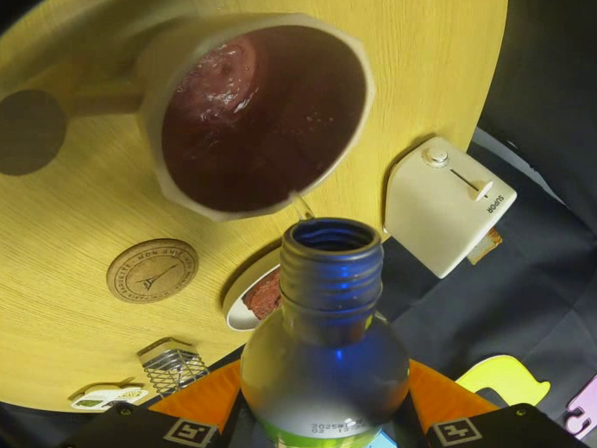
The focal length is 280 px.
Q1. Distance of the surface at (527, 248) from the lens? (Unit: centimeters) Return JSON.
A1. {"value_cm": 54.5}

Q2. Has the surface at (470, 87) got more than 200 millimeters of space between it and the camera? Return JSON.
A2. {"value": true}

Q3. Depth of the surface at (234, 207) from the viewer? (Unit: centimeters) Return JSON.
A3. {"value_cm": 9.8}

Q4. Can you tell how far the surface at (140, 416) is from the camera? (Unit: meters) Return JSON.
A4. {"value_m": 0.062}

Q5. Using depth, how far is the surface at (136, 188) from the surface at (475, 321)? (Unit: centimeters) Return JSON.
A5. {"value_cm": 67.1}

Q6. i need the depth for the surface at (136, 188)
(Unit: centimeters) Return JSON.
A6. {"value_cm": 17.1}

